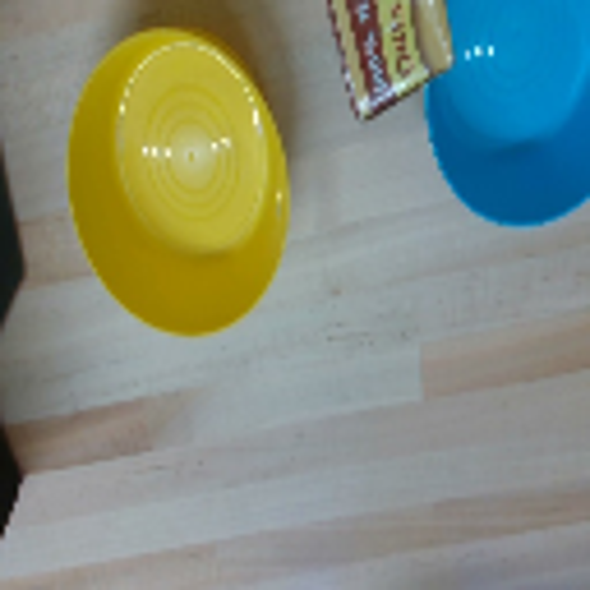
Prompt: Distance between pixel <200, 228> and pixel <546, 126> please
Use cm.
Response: About 23.0 centimeters.

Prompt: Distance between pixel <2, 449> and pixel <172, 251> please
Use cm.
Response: About 18.3 centimeters.

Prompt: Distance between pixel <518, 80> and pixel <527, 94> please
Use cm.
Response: About 0.9 centimeters.

